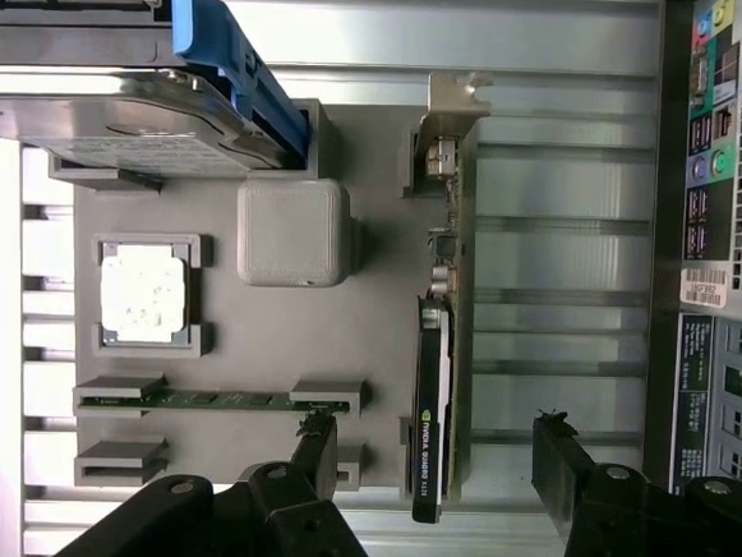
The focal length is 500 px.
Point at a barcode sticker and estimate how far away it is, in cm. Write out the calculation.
Location: (703, 282)
Edges: (702, 305), (704, 269)
Span in pixels = sqrt((704 - 702)^2 + (305 - 269)^2) = 36 px
True span: about 1.7 cm
Depth = focal length * true span / span in pixels = 500 * 1.7 / 36 = 23.6 cm
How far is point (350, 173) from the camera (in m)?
0.270
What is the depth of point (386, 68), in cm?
27.3
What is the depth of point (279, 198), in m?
0.131
